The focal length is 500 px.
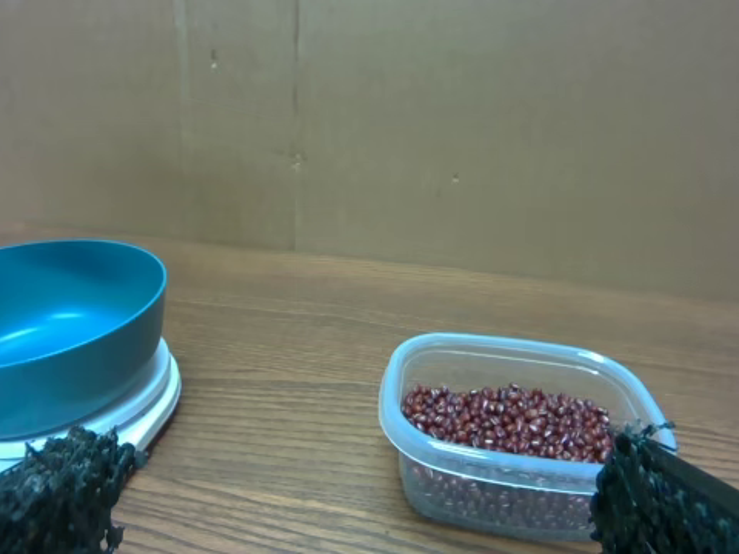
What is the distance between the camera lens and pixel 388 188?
604mm

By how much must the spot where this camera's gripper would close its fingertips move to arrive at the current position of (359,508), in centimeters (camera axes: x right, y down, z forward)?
(-0.5, 10.6, 20.8)

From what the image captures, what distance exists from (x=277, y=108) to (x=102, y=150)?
24.2 cm

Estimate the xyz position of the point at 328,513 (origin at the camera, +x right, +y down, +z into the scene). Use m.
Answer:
(-0.024, 0.141, 0.298)

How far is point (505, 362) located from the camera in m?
0.35

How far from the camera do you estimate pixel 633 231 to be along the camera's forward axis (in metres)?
0.58

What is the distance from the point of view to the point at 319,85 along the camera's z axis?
1.860ft

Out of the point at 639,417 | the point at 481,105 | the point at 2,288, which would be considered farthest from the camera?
the point at 481,105

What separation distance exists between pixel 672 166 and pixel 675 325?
0.574ft

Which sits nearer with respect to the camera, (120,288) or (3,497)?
(3,497)

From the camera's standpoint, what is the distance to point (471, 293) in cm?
57.3

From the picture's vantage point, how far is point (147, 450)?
332 millimetres

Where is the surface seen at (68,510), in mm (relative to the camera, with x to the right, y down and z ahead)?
(-48, 37, 79)

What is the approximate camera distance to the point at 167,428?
35.3 cm

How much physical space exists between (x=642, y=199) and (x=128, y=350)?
1.799 ft

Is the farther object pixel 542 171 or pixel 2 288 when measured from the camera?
pixel 542 171

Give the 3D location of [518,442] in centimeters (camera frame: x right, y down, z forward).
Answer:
(8.9, 9.9, 29.9)

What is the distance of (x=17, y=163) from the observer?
0.66 m

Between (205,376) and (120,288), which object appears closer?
(120,288)

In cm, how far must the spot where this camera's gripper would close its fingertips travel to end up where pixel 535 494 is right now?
20.2

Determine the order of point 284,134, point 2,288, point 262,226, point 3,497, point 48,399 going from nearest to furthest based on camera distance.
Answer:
point 3,497, point 48,399, point 2,288, point 284,134, point 262,226

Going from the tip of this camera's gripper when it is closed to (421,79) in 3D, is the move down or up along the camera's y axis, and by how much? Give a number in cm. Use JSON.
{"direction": "up", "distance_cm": 25.3}

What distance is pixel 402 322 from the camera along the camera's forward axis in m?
0.51

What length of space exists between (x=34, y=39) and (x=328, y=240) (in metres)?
0.42

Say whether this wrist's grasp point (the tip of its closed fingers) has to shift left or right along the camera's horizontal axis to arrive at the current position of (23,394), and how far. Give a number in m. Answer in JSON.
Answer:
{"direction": "left", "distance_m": 0.179}

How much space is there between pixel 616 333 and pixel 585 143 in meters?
0.21

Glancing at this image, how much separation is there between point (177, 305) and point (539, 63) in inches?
17.93
